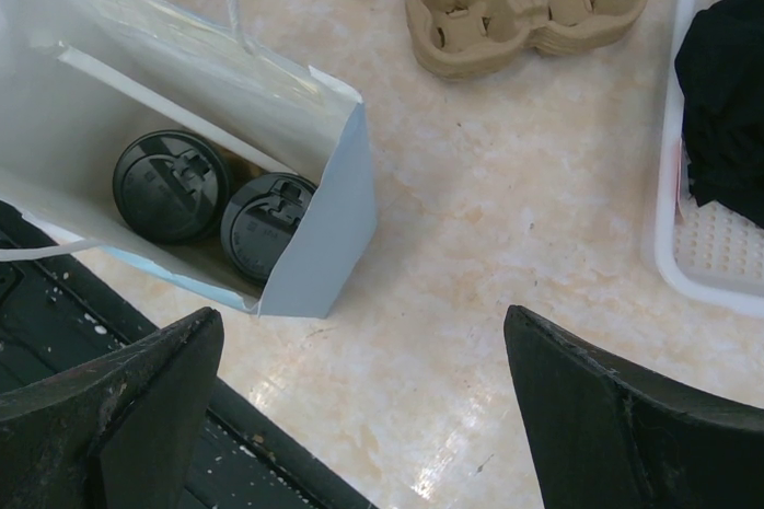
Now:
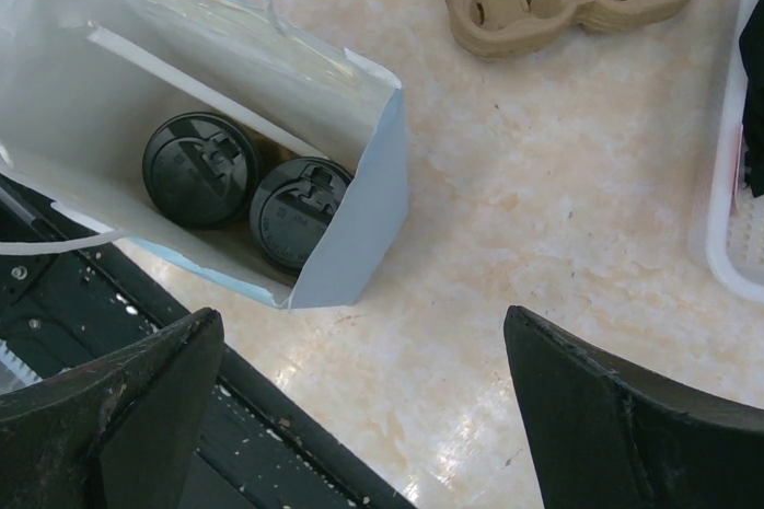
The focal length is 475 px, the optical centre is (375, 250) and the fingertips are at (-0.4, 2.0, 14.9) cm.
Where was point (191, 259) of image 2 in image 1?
[163, 267]
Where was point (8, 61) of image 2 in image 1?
out of view
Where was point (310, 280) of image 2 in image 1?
[278, 287]
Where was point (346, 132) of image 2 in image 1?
[312, 148]
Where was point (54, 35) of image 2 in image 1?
[25, 55]
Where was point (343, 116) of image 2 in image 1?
[309, 132]
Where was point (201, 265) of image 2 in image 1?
[173, 272]
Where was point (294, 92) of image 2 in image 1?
[263, 109]
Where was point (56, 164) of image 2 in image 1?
[26, 181]
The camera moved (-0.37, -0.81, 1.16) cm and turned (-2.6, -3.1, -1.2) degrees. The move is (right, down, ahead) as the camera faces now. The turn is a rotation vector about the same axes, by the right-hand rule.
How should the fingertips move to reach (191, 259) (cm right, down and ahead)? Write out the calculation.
Match in image 1: (163, 267)
Lens distortion: small
With the camera's turn undone = (163, 267) rotated by (2.6, 3.1, 1.2) degrees = (193, 241)
Shift in y = 241 - 259 = -18 px
Pixels from centre = 241 - 250 = -9 px
Depth = (focal length * move down - pixels from centre * move ahead) / shift = (475 * (-0.81) - (-9) * 1.16) / (-18) = (-384.75 - (-10.44)) / (-18) = -374.31 / (-18) = 20.8 cm
Right of the camera = (x - centre x) * depth / focal length = (191 - 375) * 20.8 / 475 = -8.1 cm
Down from the camera = (y - centre y) * depth / focal length = (259 - 250) * 20.8 / 475 = 0.4 cm
Offset = (right, down, depth) - fingertips = (-8.1, 0.4, 20.8) - (-0.4, 2.0, 14.9) = (-7.7, -1.6, 5.9) cm
Would the fingertips close on that exact spot? no
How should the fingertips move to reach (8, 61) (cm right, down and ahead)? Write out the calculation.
Match in image 1: out of view, so can't triangulate
Depth: about 25.6 cm
Right of the camera: about -20.1 cm
Down from the camera: about -10.3 cm
Offset = (right, down, depth) - fingertips = (-20.1, -10.3, 25.6) - (-0.4, 2.0, 14.9) = (-19.7, -12.3, 10.7) cm
Would the fingertips close on that exact spot? no
